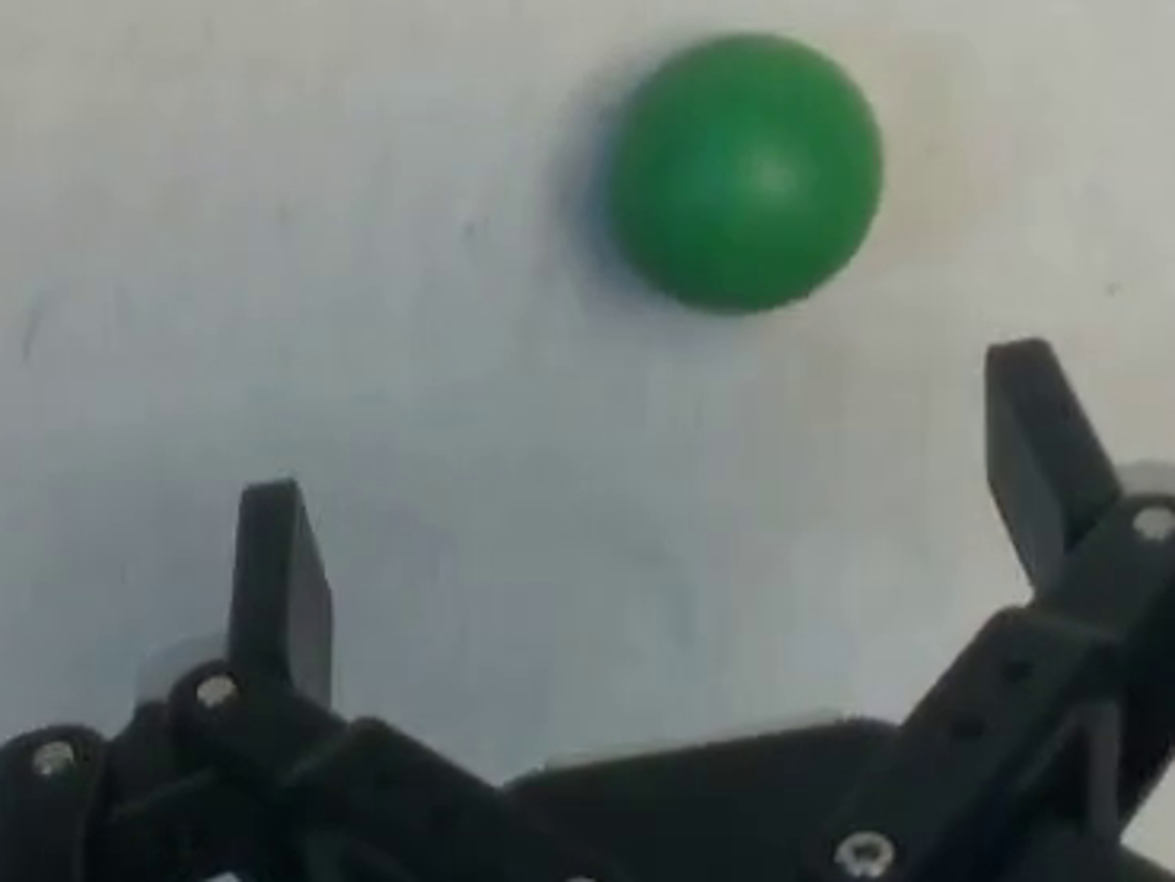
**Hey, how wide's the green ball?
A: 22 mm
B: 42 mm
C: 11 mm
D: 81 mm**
B

